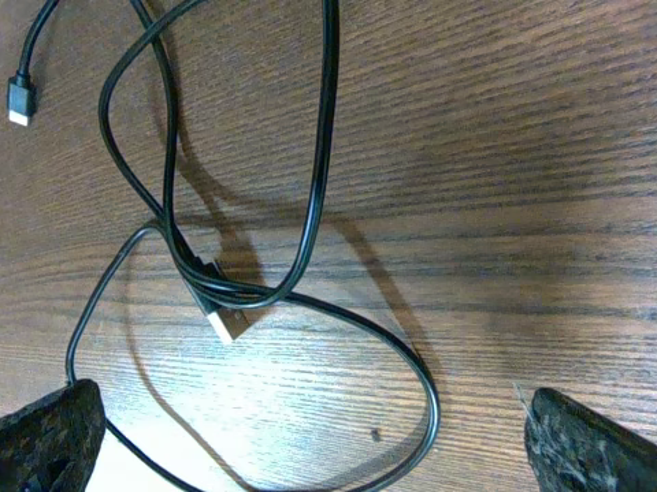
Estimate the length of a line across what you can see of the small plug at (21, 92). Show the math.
True size ~ 2.4 cm
Edges: (21, 75), (21, 125)
Size in the image = 125 - 75 = 50 px
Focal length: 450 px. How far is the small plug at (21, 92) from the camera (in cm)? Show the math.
Depth = focal length * true size / size in the image = 450 * 2.4 / 50 = 21.6 cm
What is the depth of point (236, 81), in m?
0.14
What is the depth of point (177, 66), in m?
0.16
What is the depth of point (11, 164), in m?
0.23
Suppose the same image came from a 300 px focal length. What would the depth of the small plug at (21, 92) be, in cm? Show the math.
Depth = focal length * true size / size in the image = 300 * 2.4 / 50 = 14.4 cm
